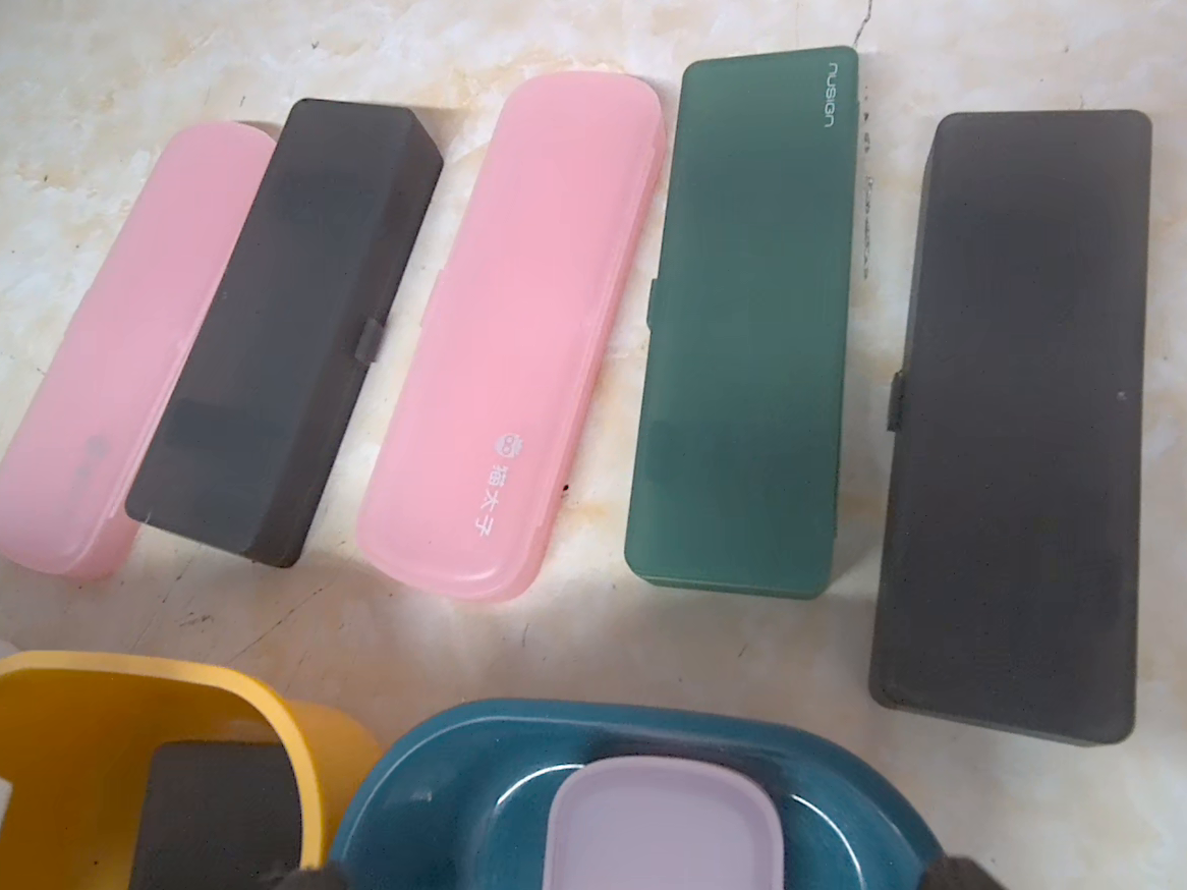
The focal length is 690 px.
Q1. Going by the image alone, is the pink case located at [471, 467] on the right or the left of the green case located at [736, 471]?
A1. Left

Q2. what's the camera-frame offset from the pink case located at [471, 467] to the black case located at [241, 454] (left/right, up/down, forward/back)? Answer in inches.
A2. Left 4.0 inches, then up 0.3 inches, then forward 0.8 inches

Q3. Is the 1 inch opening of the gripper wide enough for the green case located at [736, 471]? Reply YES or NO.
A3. NO

